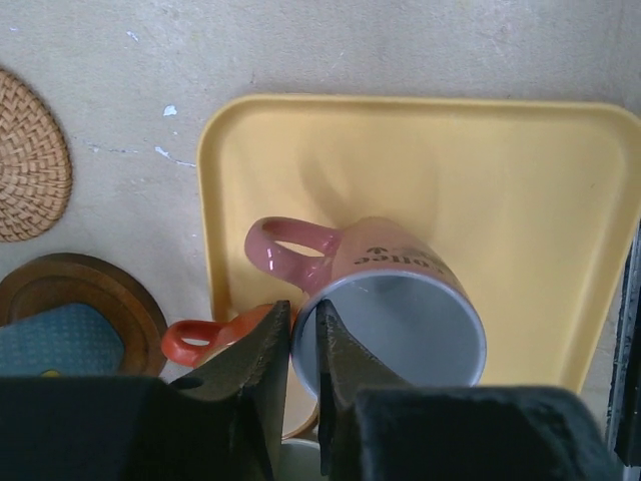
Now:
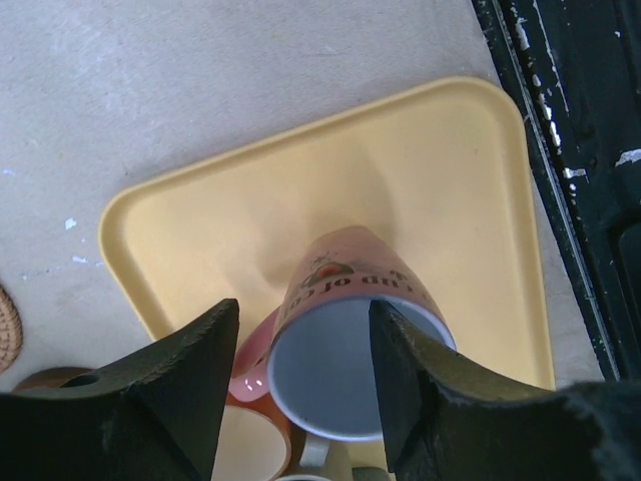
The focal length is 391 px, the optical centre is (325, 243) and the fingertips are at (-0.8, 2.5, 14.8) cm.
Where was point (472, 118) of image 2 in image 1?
[604, 153]
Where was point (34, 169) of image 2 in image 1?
[160, 42]
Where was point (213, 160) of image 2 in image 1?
[348, 100]
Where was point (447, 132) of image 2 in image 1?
[575, 158]
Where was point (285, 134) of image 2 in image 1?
[428, 101]
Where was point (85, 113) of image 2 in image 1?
[239, 5]
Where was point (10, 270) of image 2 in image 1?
[84, 136]
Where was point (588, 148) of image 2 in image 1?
out of view
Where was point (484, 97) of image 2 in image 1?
[626, 137]
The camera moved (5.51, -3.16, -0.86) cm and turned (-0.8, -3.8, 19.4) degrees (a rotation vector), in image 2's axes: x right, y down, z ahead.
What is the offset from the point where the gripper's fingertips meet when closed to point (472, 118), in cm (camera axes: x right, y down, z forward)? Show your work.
Match in image 1: (604, 153)
Lens distortion: small
Without the rotation = (604, 153) rotated by (0.8, 3.8, -19.4) degrees = (596, 46)
Parallax in x = 596 − 472 = 124 px
Pixels from centre = 596 − 325 = 271 px
Depth = (focal length × move right − pixels from centre × move ahead) / parallax = (391 × 5.51 − 271 × (-0.86)) / 124 = (2154.41 − (-233.06)) / 124 = 2387.47 / 124 = 19.3 cm
Right of the camera = (x − centre x) × depth / focal length = (472 − 325) × 19.3 / 391 = 7.3 cm
Down from the camera = (y − centre y) × depth / focal length = (118 − 243) × 19.3 / 391 = -6.2 cm
From the fingertips = (right, down, depth) − fingertips = (7.3, -6.2, 19.3) − (-0.8, 2.5, 14.8) = (8.1, -8.7, 4.5) cm
Between the fingers? no
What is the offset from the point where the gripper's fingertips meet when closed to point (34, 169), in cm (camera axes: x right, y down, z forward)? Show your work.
Match in image 1: (160, 42)
Lens distortion: small
Without the rotation = (160, 42) rotated by (0.8, 3.8, -19.4) degrees = (132, 102)
Parallax in x = 132 − 34 = 98 px
Pixels from centre = 132 − 325 = -193 px
Depth = (focal length × move right − pixels from centre × move ahead) / parallax = (391 × 5.51 − (-193) × (-0.86)) / 98 = (2154.41 − 165.98) / 98 = 1988.43 / 98 = 20.3 cm
Right of the camera ≈ -15.4 cm
Down from the camera ≈ -3.9 cm
From the fingertips = (right, down, depth) − fingertips = (-15.4, -3.9, 20.3) − (-0.8, 2.5, 14.8) = (-14.6, -6.4, 5.5) cm
Between the fingers? no
